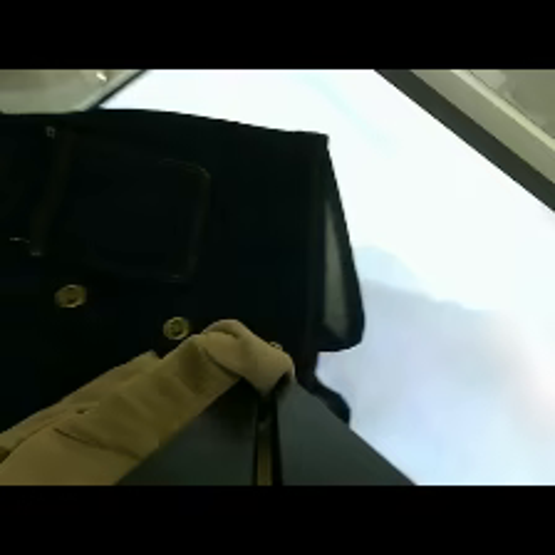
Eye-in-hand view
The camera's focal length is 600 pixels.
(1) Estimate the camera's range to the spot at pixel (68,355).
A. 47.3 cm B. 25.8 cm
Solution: A
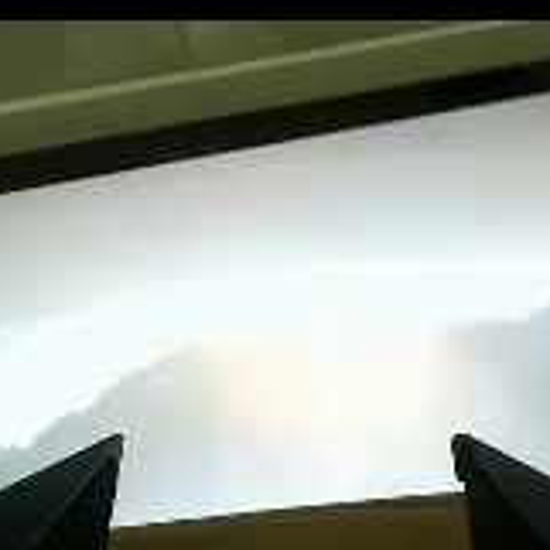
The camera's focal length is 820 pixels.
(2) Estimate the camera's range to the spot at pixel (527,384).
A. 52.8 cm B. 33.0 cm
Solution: A
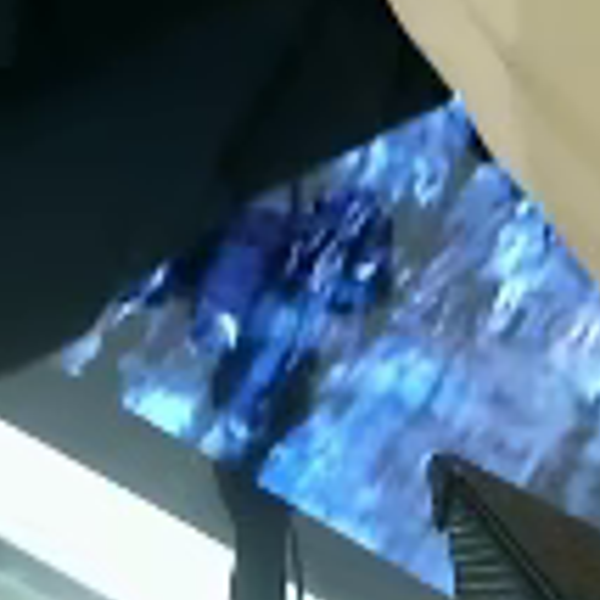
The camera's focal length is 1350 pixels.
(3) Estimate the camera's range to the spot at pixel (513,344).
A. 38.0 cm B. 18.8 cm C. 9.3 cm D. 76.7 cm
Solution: A
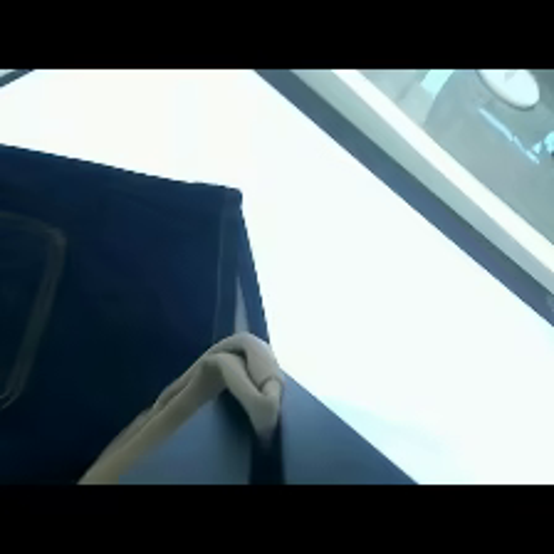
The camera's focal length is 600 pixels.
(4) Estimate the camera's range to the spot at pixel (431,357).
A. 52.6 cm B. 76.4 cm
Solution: A
